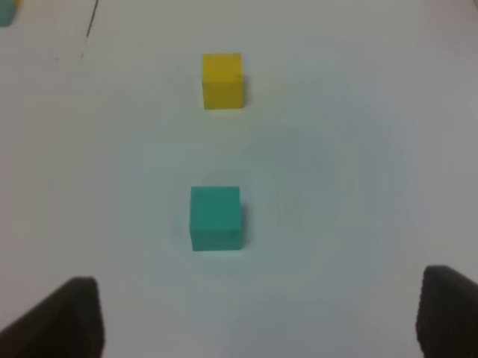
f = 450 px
> What's the left-right separation from the fingertips to the teal block at pixel (216, 217)? I need it in mm.
Left 15 millimetres
> What's the left-right separation from the fingertips to the yellow block at pixel (222, 80)? I need it in mm.
Left 10 millimetres
> Looking down the gripper's axis, how far ahead of the tips is the teal block at pixel (216, 217)? I need it in mm.
220 millimetres
> Determine the axial distance between the fingertips and the yellow block at pixel (222, 80). I need it in mm.
349 millimetres
